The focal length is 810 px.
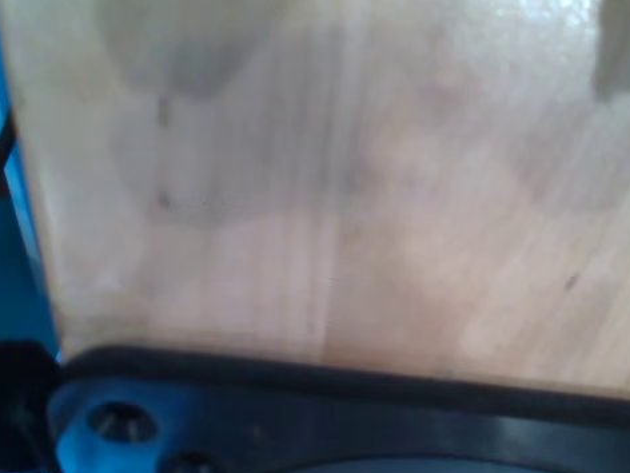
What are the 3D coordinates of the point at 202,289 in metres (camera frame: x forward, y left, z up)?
(0.125, 0.017, -0.008)

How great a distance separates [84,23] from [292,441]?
77mm

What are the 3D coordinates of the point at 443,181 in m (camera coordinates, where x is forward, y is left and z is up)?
(0.109, -0.017, 0.007)

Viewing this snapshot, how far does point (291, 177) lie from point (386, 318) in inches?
1.21

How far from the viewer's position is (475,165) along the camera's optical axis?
107mm

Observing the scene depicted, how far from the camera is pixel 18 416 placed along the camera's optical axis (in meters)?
0.14

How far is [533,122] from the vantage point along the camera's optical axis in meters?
0.10

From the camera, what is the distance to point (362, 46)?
0.318 feet

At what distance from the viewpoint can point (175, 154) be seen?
0.11m

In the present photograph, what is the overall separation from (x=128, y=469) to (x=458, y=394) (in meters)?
0.06

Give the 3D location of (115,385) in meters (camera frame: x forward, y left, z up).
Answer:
(0.133, 0.032, -0.024)

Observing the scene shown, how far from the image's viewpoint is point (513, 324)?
0.415 feet

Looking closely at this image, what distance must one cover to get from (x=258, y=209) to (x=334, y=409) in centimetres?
4.0

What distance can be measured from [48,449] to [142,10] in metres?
0.09

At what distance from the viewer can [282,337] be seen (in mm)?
131

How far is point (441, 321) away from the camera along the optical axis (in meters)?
0.13

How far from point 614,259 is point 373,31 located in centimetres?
5.0

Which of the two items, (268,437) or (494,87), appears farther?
(268,437)

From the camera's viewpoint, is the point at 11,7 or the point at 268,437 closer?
the point at 11,7

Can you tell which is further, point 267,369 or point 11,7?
point 267,369

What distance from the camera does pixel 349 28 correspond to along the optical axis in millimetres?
96
